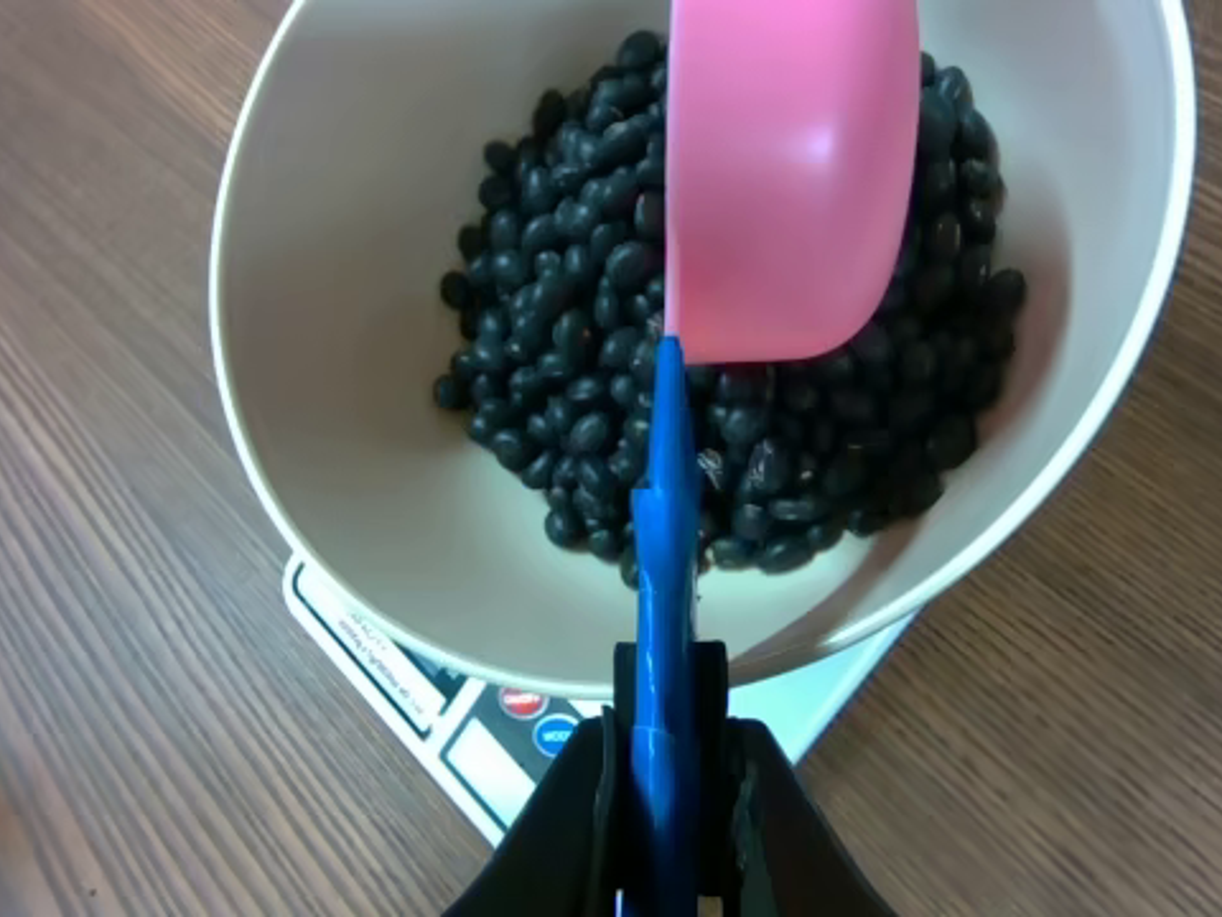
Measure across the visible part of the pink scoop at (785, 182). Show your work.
Real size ≈ 3.4 cm
Opposite edges: (668, 182), (910, 182)
Size in pixels = 910 - 668 = 242 px
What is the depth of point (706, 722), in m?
0.087
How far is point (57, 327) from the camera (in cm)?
33.2
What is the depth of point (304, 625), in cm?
24.9
